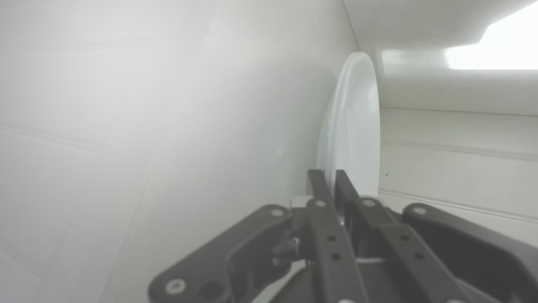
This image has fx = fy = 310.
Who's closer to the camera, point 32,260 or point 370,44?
point 32,260
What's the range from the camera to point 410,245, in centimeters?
9.3
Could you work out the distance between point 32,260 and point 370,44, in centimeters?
29.5
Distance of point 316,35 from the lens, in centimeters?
21.5
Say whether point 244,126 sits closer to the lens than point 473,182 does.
Yes.
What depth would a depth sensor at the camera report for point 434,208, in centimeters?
12.1
